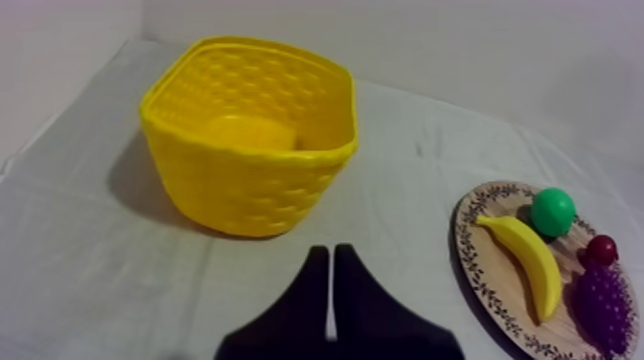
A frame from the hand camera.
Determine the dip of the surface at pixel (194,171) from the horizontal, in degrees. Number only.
83
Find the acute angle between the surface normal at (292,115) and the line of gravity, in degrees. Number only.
75
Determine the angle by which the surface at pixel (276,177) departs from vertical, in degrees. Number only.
6
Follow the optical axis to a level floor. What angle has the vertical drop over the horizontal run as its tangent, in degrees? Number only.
40
